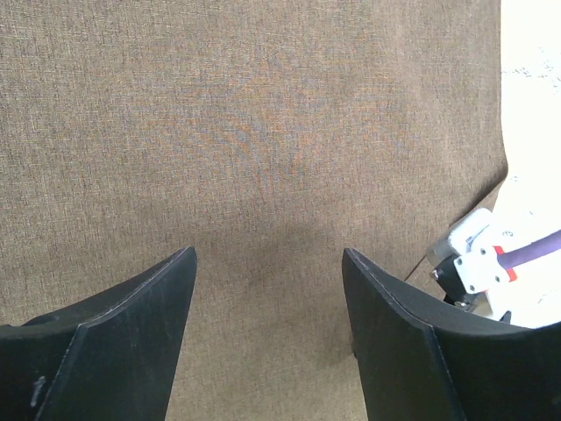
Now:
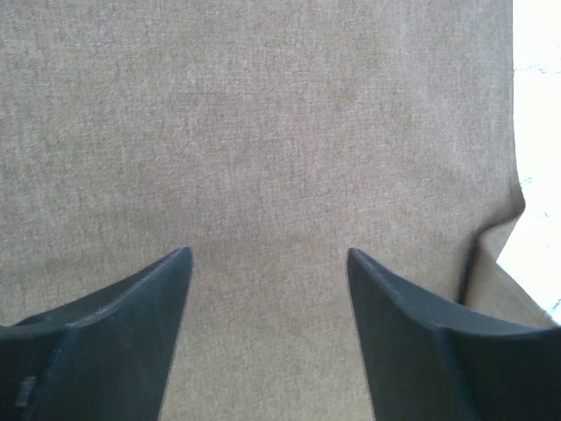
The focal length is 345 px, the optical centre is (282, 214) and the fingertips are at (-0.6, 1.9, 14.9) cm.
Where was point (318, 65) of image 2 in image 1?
[317, 62]
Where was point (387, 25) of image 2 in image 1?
[384, 26]
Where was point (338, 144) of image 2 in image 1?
[336, 139]
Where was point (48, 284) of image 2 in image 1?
[50, 270]
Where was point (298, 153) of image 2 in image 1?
[297, 146]
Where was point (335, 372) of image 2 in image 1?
[330, 363]
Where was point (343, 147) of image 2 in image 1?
[341, 142]
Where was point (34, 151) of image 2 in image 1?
[40, 137]
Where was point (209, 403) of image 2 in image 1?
[207, 392]
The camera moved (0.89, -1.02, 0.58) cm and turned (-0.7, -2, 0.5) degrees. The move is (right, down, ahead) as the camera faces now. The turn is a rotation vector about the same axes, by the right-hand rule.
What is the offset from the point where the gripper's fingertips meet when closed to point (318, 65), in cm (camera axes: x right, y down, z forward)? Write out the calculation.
Match in image 1: (317, 62)
Lens distortion: small
With the camera's turn undone = (317, 62) rotated by (0.7, 2, -0.5) degrees = (328, 56)
Shift in x = 328 - 318 = 10 px
Pixels from centre = 328 - 282 = 46 px
Depth = (focal length * move right - pixels from centre * move ahead) / shift = (345 * 0.89 - 46 * 0.58) / 10 = (307.05 - 26.68) / 10 = 280.37 / 10 = 28.0 cm
Right of the camera = (x - centre x) * depth / focal length = (318 - 282) * 28.0 / 345 = 2.9 cm
Down from the camera = (y - centre y) * depth / focal length = (65 - 214) * 28.0 / 345 = -12.1 cm
Offset = (right, down, depth) - fingertips = (2.9, -12.1, 28.0) - (-0.6, 1.9, 14.9) = (3.5, -14.0, 13.1) cm
Would closing now pinch that exact spot? no
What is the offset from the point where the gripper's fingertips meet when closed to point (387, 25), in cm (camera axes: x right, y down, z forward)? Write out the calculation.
Match in image 1: (384, 26)
Lens distortion: small
With the camera's turn undone = (384, 26) rotated by (0.7, 2, -0.5) degrees = (396, 17)
Shift in x = 396 - 387 = 9 px, too small to triangulate
Depth ~ 29.4 cm
Right of the camera ~ 9.1 cm
Down from the camera ~ -16.3 cm
Offset = (right, down, depth) - fingertips = (9.1, -16.3, 29.4) - (-0.6, 1.9, 14.9) = (9.7, -18.2, 14.5) cm
Would closing now pinch that exact spot? no
